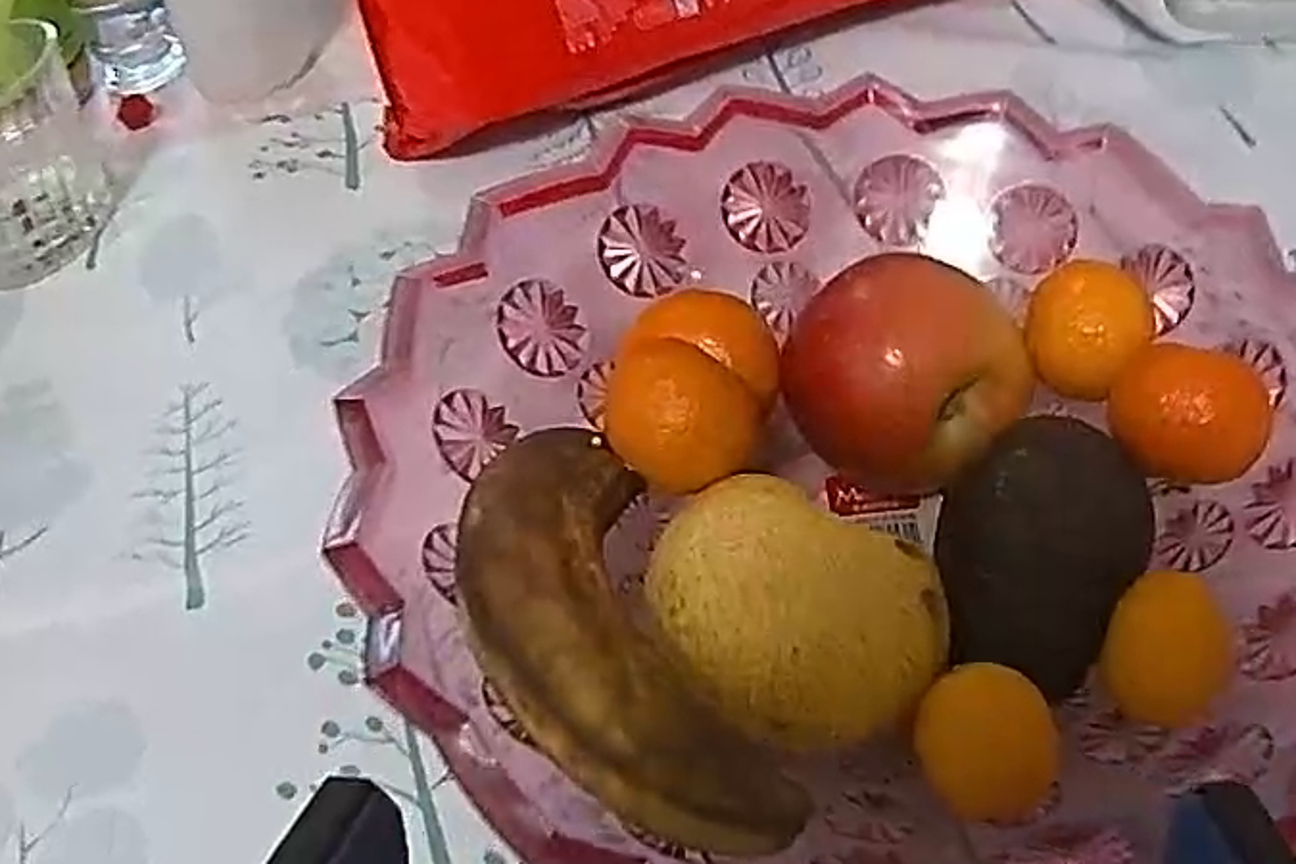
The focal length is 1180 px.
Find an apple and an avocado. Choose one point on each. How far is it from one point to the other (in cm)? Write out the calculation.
Apple: pixel (899, 371), depth ≈ 31.0 cm
Avocado: pixel (1049, 517), depth ≈ 27.9 cm
Difference in the image plane ≈ 5.0 cm
Depth difference = 31.0 - 27.9 = 3.1 cm
Total distance = sqrt(difference in the image plane^2 + depth difference^2) = sqrt(5.0^2 + 3.1^2) = 5.9 cm
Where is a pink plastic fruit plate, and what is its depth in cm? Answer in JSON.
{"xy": [761, 196], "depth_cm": 36.5}
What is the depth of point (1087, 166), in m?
0.353
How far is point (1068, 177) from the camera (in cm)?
35.6
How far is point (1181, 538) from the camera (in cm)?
31.5
